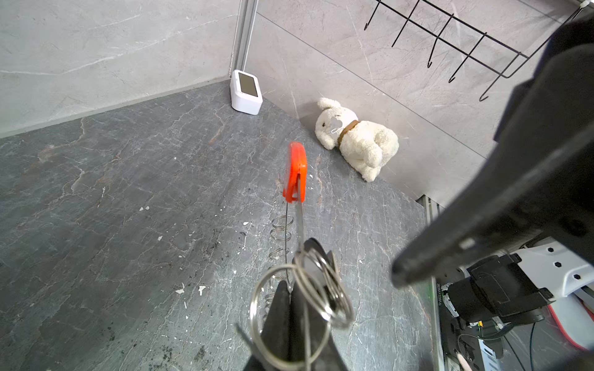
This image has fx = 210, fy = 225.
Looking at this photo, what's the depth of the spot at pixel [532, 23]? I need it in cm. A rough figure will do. The camera is 41cm from the spot at pixel [532, 23].
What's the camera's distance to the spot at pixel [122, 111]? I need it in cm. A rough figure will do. The depth is 41cm.
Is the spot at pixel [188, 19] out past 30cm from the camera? yes
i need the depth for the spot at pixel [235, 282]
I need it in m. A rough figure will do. Estimated at 0.29m.
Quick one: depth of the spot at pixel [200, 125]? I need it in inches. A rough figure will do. Somewhere near 19in.
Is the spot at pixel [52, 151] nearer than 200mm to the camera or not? no
